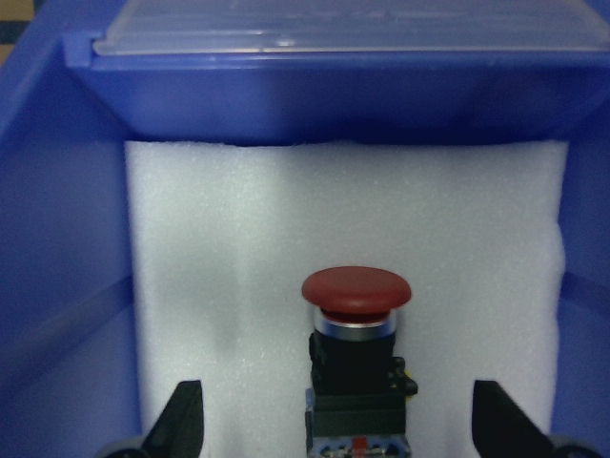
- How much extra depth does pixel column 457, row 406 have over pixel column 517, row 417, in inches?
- Pixel column 457, row 406 is farther by 2.7 inches.
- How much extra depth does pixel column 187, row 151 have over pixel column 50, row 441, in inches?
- Pixel column 187, row 151 is farther by 1.7 inches.
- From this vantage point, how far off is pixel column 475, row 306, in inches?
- The depth is 7.1 inches.
